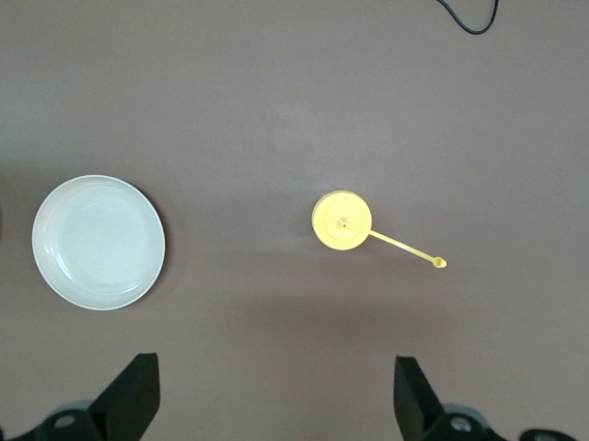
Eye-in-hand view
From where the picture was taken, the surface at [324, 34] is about 56.5cm away.
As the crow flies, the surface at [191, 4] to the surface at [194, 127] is 17.5cm.
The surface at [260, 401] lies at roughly 61.4cm from the camera.
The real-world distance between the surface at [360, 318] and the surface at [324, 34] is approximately 41.4cm.
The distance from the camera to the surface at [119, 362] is 62.5cm.
